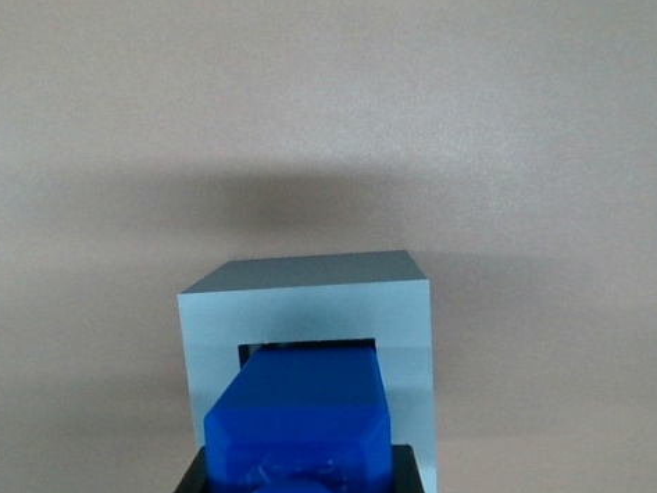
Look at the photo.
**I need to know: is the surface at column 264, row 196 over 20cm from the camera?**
Yes

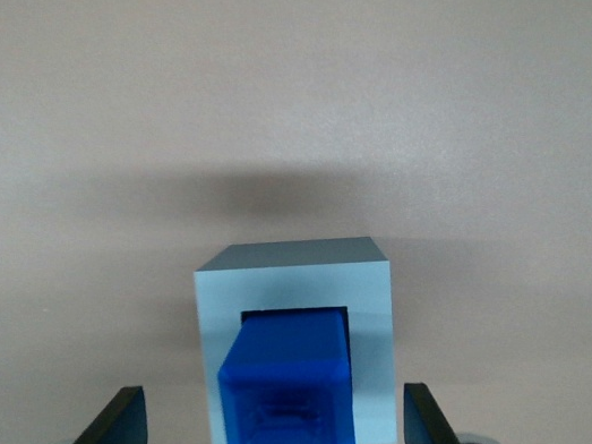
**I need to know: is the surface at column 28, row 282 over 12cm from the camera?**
Yes

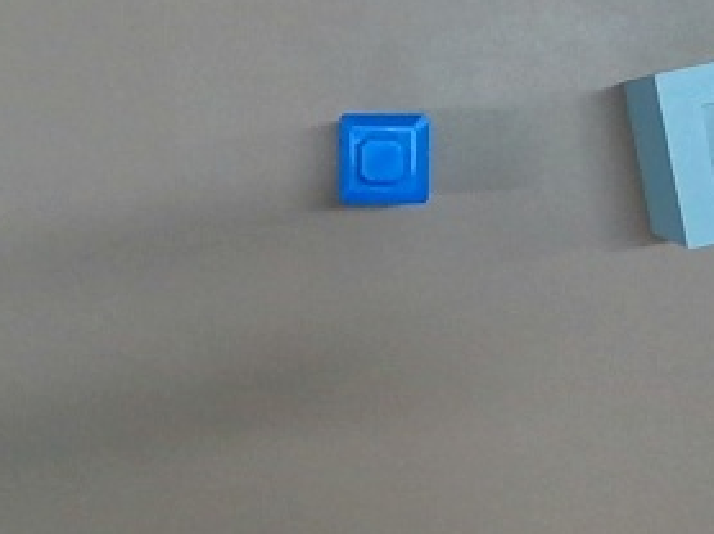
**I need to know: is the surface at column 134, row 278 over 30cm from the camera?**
Yes

